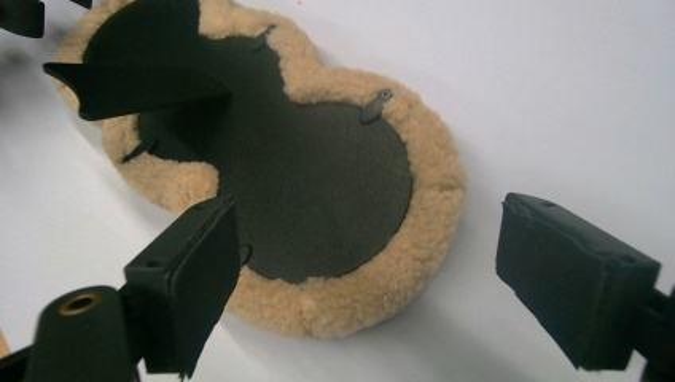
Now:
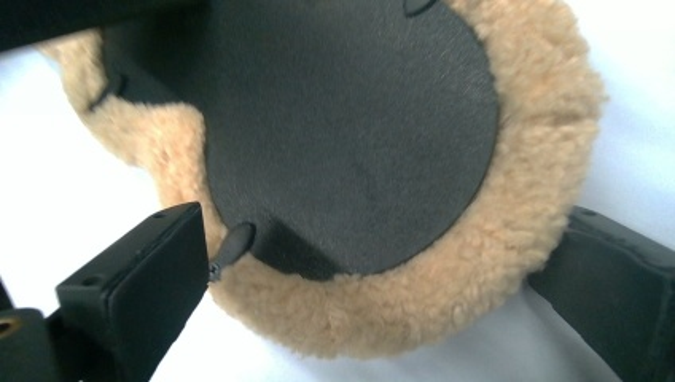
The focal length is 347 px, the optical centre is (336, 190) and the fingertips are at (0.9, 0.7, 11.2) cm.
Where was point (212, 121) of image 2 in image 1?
[225, 176]
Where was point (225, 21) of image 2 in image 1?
[240, 112]
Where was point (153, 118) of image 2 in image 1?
[181, 170]
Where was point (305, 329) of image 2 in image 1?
[285, 314]
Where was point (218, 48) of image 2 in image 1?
[234, 128]
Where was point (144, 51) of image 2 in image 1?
[173, 123]
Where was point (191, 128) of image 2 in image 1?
[210, 179]
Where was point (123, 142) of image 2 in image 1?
[153, 185]
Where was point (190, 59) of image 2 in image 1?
[209, 132]
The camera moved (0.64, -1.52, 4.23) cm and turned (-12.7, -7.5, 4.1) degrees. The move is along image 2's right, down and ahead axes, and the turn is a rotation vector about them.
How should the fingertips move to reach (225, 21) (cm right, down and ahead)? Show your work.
In image 1: (240, 112)
Lens distortion: small
With the camera's turn undone = (240, 112) rotated by (12.7, 7.5, -4.1) degrees = (274, 35)
Shift in x = 274 − 225 = 49 px
Pixels from centre = 274 − 336 = -62 px
Depth = (focal length × move right − pixels from centre × move ahead) / shift = (347 × 0.64 − (-62) × 4.23) / 49 = (222.08 − (-262.26)) / 49 = 484.34 / 49 = 9.9 cm
Right of the camera = (x − centre x) × depth / focal length = (225 − 336) × 9.9 / 347 = -3.2 cm
Down from the camera = (y − centre y) × depth / focal length = (21 − 190) × 9.9 / 347 = -4.8 cm
From the fingertips = (right, down, depth) − fingertips = (-3.2, -4.8, 9.9) − (0.9, 0.7, 11.2) = (-4.1, -5.5, -1.3) cm
Would the fingertips close on that exact spot? no
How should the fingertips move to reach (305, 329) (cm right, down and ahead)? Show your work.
In image 1: (285, 314)
Lens distortion: small
With the camera's turn undone = (285, 314) rotated by (12.7, 7.5, -4.1) degrees = (338, 233)
Shift in y = 233 − 329 = -96 px
Pixels from centre = 233 − 190 = 43 px
Depth = (focal length × move down − pixels from centre × move ahead) / shift = (347 × (-1.52) − 43 × 4.23) / (-96) = (-527.44 − 181.89) / (-96) = -709.33 / (-96) = 7.4 cm
Right of the camera = (x − centre x) × depth / focal length = (305 − 336) × 7.4 / 347 = -0.7 cm
Down from the camera = (y − centre y) × depth / focal length = (329 − 190) × 7.4 / 347 = 3.0 cm
From the fingertips = (right, down, depth) − fingertips = (-0.7, 3.0, 7.4) − (0.9, 0.7, 11.2) = (-1.6, 2.3, -3.8) cm
Would the fingertips close on that exact spot? maybe
